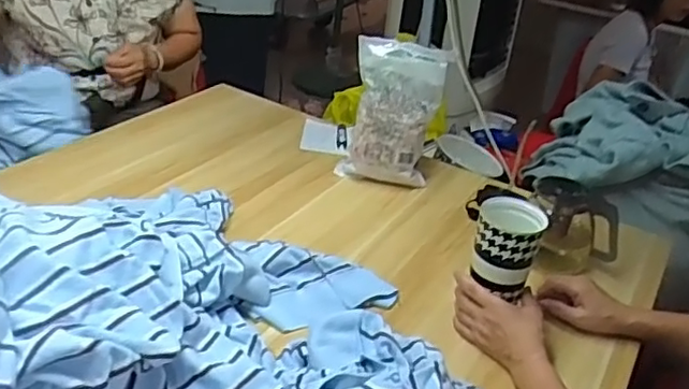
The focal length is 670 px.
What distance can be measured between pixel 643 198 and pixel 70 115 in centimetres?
108.9

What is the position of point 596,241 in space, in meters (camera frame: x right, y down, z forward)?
(0.392, 0.073, 1.046)

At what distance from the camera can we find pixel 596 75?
93.52 inches

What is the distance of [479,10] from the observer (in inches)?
90.29

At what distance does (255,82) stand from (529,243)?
2221mm

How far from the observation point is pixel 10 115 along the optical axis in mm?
1231

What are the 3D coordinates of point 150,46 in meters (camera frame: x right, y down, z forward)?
(-0.427, -0.326, 1.483)

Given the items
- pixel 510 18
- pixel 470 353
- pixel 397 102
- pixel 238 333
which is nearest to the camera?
pixel 238 333

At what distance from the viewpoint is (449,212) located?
114.4 centimetres

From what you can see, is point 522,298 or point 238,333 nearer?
point 238,333

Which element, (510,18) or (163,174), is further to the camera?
(510,18)

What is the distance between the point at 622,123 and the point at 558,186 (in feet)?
1.034

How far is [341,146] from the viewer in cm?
131.8

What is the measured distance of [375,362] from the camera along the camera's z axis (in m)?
0.769

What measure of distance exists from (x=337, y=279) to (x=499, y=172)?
613 mm

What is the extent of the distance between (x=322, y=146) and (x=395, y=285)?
0.430 metres

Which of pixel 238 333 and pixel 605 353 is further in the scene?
pixel 605 353

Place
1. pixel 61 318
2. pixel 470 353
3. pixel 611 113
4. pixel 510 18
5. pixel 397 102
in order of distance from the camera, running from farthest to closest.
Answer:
pixel 510 18
pixel 611 113
pixel 397 102
pixel 470 353
pixel 61 318

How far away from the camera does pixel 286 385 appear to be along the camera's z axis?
0.720 m

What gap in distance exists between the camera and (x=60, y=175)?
1122 millimetres

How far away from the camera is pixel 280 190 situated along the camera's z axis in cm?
115.4

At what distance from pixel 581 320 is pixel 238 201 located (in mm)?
557

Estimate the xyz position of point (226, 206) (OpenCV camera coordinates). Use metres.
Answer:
(-0.182, 0.019, 1.040)
